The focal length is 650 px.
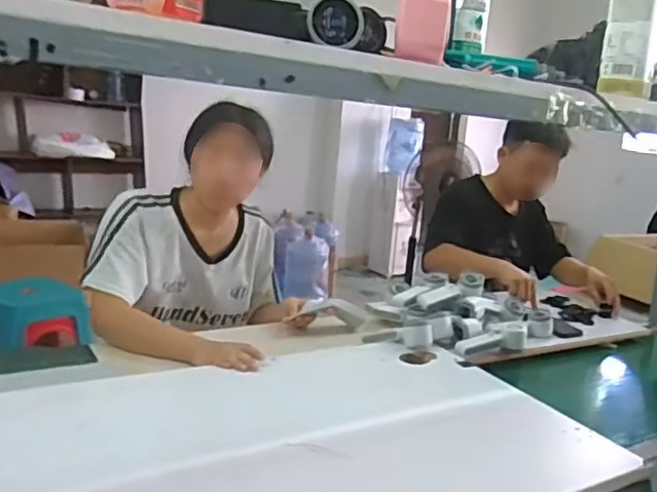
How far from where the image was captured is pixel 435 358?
126.5cm

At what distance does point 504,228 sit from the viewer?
188.2cm

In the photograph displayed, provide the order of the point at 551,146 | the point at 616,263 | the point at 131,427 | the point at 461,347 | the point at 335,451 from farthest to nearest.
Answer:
the point at 616,263
the point at 551,146
the point at 461,347
the point at 131,427
the point at 335,451

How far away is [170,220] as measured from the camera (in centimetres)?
146.1

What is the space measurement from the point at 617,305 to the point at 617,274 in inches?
11.75

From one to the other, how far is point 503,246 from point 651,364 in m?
0.541

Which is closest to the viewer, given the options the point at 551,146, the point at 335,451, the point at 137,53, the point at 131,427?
the point at 137,53

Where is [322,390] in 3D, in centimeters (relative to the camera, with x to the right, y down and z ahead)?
(-0.7, 25.4, 116.1)

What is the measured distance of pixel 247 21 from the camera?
681 mm

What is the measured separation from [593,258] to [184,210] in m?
1.252

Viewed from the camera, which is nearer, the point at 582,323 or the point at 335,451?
the point at 335,451

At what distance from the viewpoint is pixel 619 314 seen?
1.610 metres

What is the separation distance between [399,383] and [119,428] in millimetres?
456

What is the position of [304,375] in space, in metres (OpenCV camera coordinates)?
(-0.037, 0.230, 1.179)

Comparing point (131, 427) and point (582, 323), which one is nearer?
point (131, 427)

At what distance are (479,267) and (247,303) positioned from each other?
0.566 meters

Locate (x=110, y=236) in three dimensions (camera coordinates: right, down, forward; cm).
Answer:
(-43.0, -1.9, 141.6)

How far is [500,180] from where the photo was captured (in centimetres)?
180.9

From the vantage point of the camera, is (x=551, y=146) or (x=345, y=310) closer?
(x=345, y=310)

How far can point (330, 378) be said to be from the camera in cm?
118.3

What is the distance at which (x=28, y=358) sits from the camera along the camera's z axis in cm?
126.7

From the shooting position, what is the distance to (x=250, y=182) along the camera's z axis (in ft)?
4.725

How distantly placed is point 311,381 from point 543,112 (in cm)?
65.1
